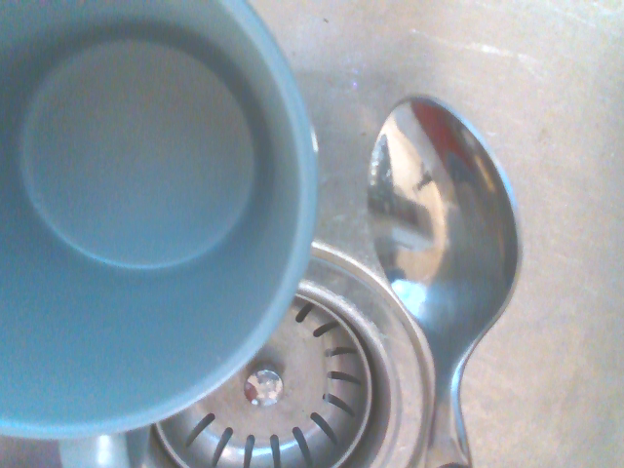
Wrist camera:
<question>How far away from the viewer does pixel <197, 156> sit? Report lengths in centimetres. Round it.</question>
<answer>The camera is 18 cm from pixel <197, 156>.</answer>
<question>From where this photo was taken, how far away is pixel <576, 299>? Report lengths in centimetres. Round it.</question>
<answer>Looks like 20 cm.</answer>
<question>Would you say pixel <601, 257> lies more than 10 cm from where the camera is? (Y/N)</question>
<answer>Y.</answer>
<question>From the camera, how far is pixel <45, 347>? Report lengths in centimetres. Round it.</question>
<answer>13 cm.</answer>
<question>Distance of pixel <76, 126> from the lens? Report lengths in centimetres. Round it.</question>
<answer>The camera is 18 cm from pixel <76, 126>.</answer>
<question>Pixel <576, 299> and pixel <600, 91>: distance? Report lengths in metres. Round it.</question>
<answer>My estimate is 0.07 m.</answer>
